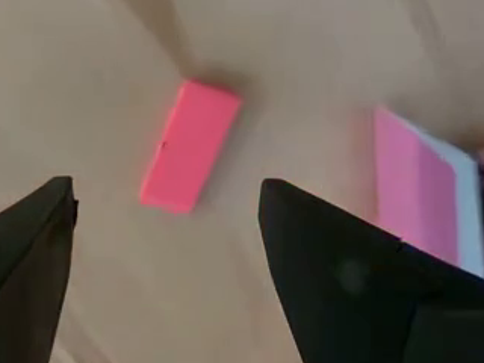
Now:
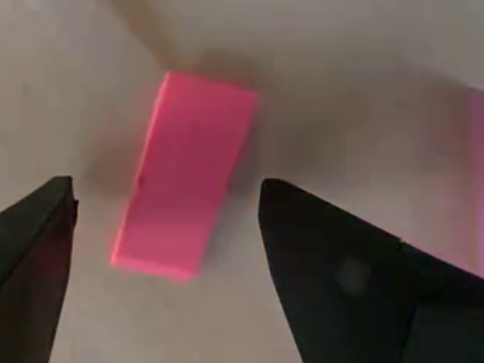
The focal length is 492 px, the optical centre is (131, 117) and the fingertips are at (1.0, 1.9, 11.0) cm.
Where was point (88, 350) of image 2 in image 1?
[111, 258]
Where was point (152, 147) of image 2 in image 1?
[171, 127]
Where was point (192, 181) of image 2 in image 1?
[196, 148]
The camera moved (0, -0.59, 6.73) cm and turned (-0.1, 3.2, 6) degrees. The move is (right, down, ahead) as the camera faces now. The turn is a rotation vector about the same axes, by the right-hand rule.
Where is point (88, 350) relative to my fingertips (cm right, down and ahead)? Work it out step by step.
Same point in image 1: (111, 258)
Lens distortion: small
Without the rotation = (111, 258) rotated by (0.1, -3.2, -6) degrees = (98, 260)
Shift in y = 260 - 350 = -90 px
Pixels from centre = 260 - 117 = 143 px
Depth = (focal length * move down - pixels from centre * move ahead) / shift = (492 * (-0.59) - 143 * 6.73) / (-90) = (-290.28 - 962.39) / (-90) = -1252.67 / (-90) = 13.9 cm
Right of the camera = (x - centre x) * depth / focal length = (88 - 131) * 13.9 / 492 = -1.2 cm
Down from the camera = (y - centre y) * depth / focal length = (350 - 117) * 13.9 / 492 = 6.6 cm
From the fingertips = (right, down, depth) - fingertips = (-1.2, 6.6, 13.9) - (1.0, 1.9, 11.0) = (-2.2, 4.7, 2.9) cm
Would the fingertips close on that exact spot? no
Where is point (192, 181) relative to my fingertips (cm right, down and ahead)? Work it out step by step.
Same point in image 1: (196, 148)
Lens distortion: small
Without the rotation = (196, 148) rotated by (0.1, -3.2, -6) degrees = (171, 141)
Shift in y = 141 - 181 = -40 px
Pixels from centre = 141 - 117 = 24 px
Depth = (focal length * move down - pixels from centre * move ahead) / shift = (492 * (-0.59) - 24 * 6.73) / (-40) = (-290.28 - 161.52) / (-40) = -451.8 / (-40) = 11.3 cm
Right of the camera = (x - centre x) * depth / focal length = (192 - 131) * 11.3 / 492 = 1.4 cm
Down from the camera = (y - centre y) * depth / focal length = (181 - 117) * 11.3 / 492 = 1.5 cm
From the fingertips = (right, down, depth) - fingertips = (1.4, 1.5, 11.3) - (1.0, 1.9, 11.0) = (0.4, -0.4, 0.3) cm
Would the fingertips close on that exact spot? yes
